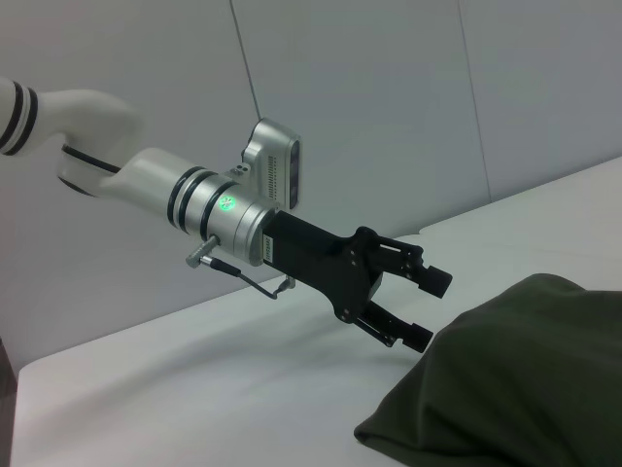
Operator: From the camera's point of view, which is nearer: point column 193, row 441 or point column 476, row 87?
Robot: point column 193, row 441
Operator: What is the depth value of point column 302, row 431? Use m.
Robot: 0.430
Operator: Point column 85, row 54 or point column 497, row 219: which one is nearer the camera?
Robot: point column 85, row 54
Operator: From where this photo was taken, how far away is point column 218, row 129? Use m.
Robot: 0.828
